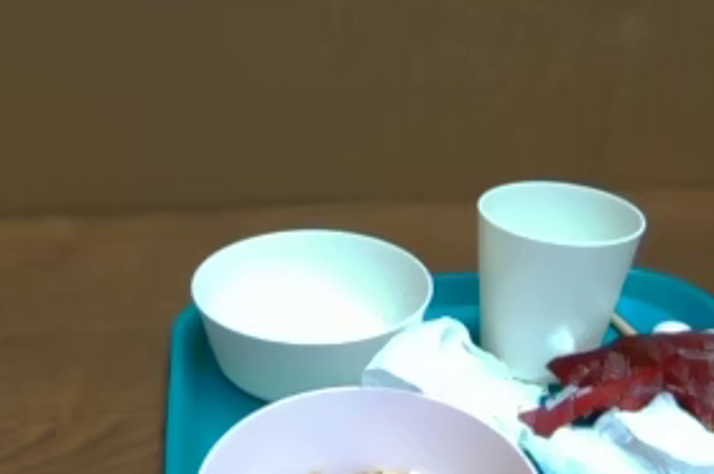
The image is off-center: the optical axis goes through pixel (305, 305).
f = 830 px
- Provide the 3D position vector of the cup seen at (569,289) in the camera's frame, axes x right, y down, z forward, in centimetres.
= (12.2, -0.7, 37.8)
